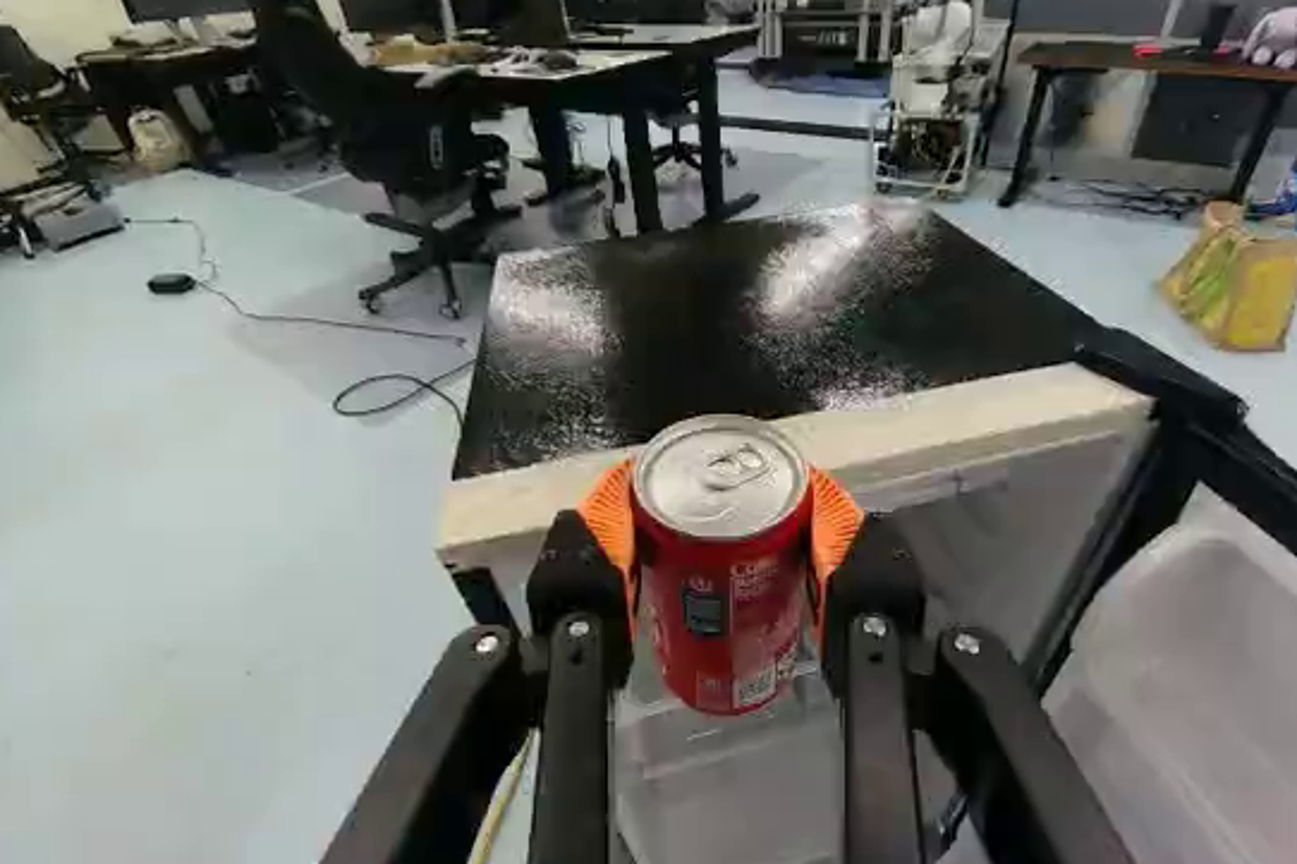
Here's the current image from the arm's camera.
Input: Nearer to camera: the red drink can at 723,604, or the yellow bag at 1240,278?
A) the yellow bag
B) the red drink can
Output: B
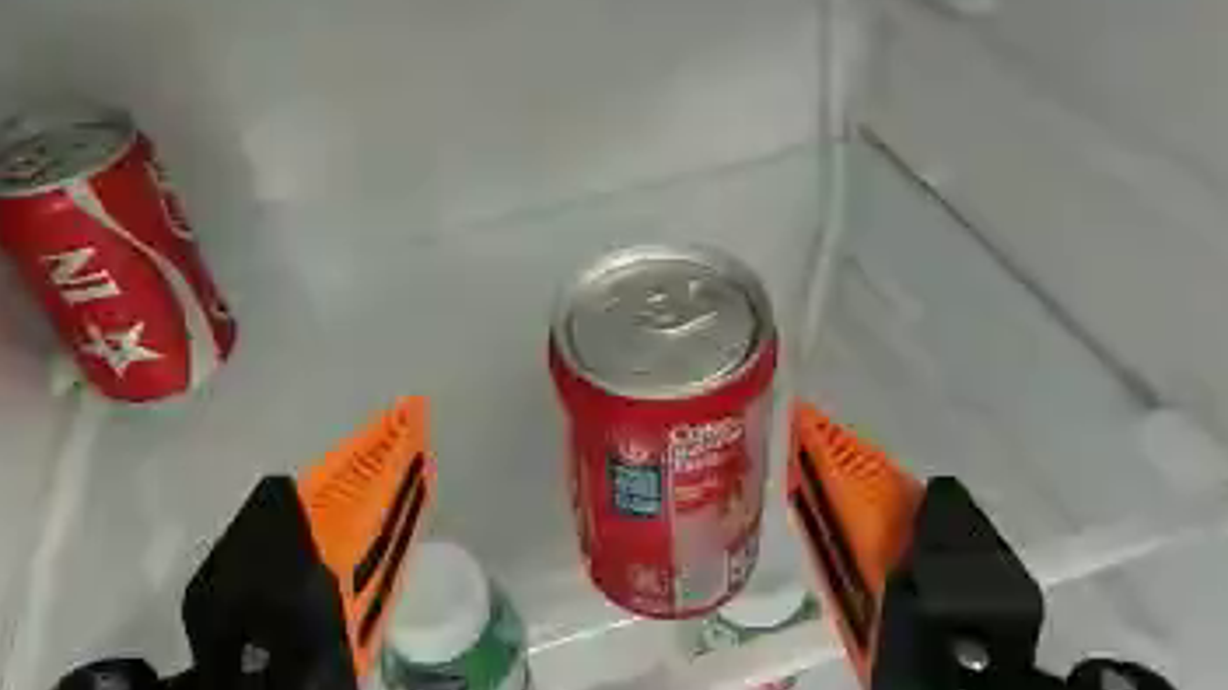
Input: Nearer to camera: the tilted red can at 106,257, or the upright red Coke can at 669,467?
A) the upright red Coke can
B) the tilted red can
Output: A
